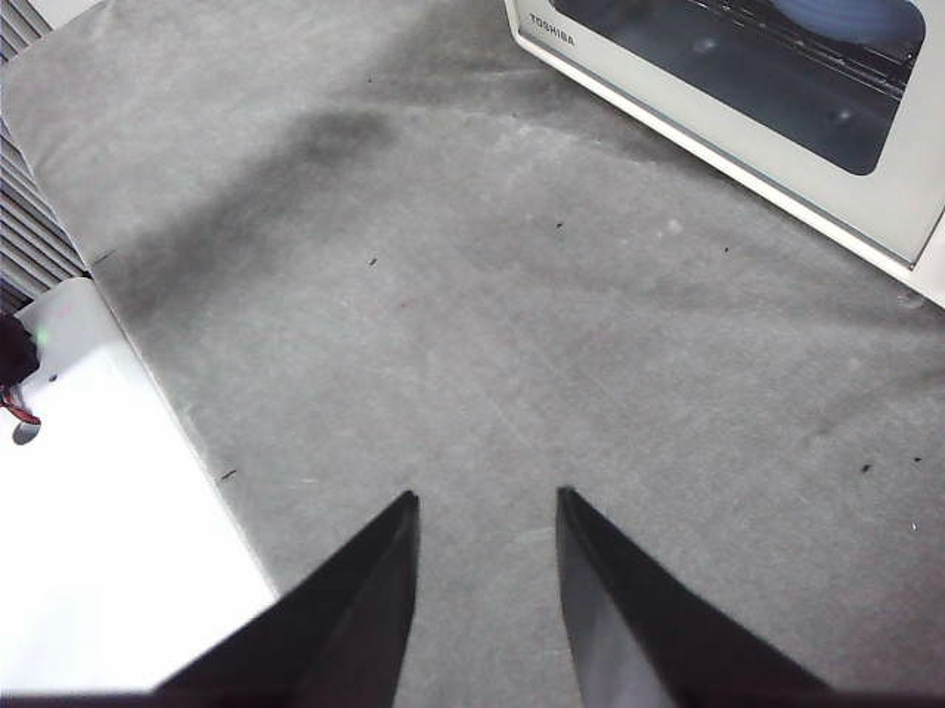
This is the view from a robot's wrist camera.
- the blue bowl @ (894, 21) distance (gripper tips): 0.24 m
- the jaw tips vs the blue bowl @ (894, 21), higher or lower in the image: lower
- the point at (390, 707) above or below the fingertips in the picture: below
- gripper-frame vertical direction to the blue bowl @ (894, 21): up
